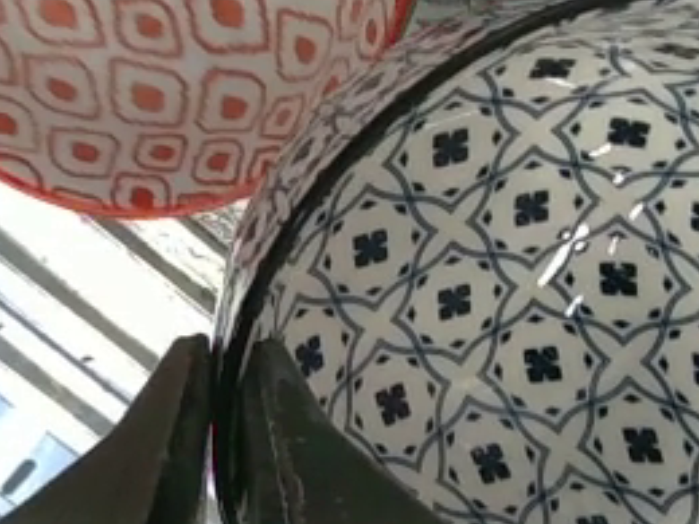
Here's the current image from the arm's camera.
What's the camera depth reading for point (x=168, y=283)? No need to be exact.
Point (x=168, y=283) sits about 33 cm away.

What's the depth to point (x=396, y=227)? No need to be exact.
17 cm.

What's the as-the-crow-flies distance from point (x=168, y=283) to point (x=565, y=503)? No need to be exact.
It comes to 17 cm.

